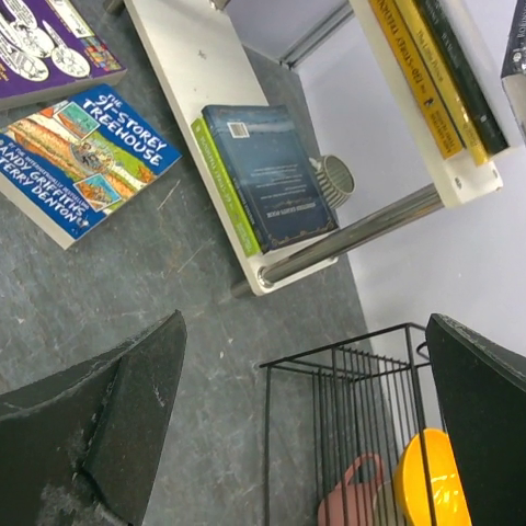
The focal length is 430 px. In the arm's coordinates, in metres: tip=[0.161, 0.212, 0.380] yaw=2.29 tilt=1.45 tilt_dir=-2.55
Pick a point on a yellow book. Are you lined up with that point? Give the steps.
Yellow book: at (418, 66)
Going straight down, the gripper lands at: (3, 438)
Offset right in the image ≈ 0.150 m
Offset up in the image ≈ 0.299 m
Image right, in the arm's axes = (cos(yaw), sin(yaw)) = (cos(2.29), sin(2.29)) = (-0.659, 0.752)
Image up, in the arm's axes = (-sin(yaw), cos(yaw)) = (-0.752, -0.659)
Move = offset right × image right + offset up × image up = 0.150 × (-0.659, 0.752) + 0.299 × (-0.752, -0.659) = (-0.324, -0.084) m
Target = tip + move = (0.161, 0.212) + (-0.324, -0.084) = (-0.163, 0.128) m
Distance to move = √((-0.324)² + (-0.084)²) = 0.335 m
Lined up (within 0.02 m)? 0.335 ≥ 0.02, so no
